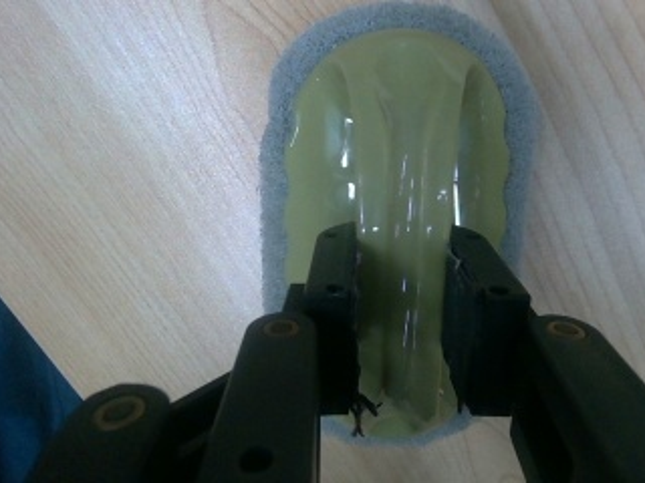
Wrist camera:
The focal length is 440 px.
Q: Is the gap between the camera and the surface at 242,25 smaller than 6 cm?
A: nope
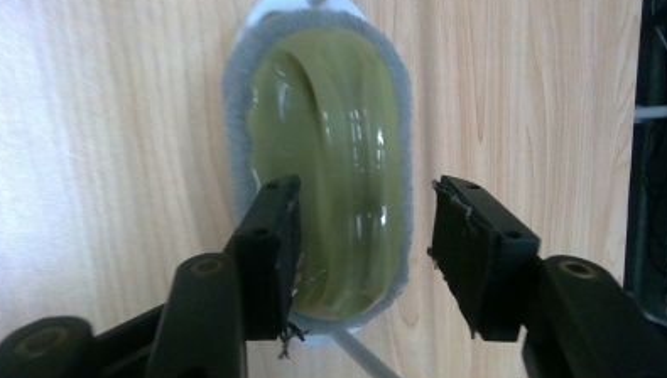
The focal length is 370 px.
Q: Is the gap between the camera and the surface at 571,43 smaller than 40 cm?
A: yep
